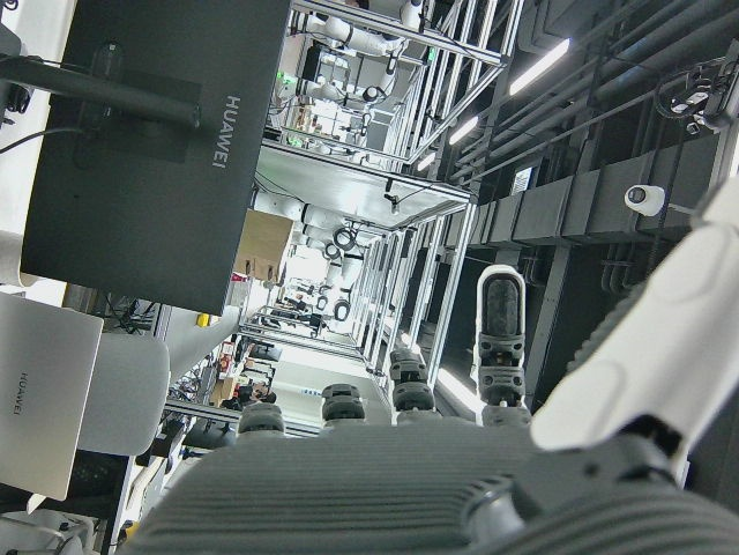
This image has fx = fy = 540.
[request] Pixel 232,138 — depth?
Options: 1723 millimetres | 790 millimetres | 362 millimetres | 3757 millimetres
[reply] 790 millimetres
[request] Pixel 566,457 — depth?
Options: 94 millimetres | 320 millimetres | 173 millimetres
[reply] 94 millimetres
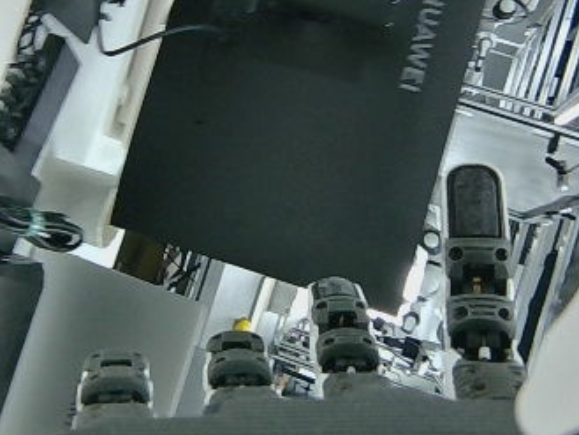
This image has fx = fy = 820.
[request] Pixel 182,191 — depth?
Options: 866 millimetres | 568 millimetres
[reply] 866 millimetres
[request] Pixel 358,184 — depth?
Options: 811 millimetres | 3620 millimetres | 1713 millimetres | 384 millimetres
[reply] 811 millimetres
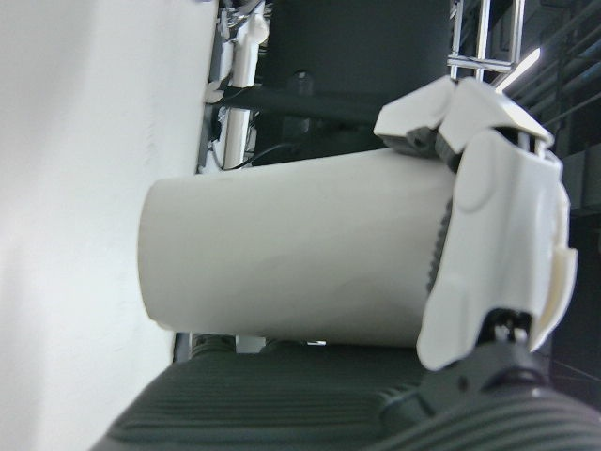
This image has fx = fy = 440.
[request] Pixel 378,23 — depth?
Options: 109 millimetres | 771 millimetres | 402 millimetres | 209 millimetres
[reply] 771 millimetres
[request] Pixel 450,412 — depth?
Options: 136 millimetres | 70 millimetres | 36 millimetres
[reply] 70 millimetres
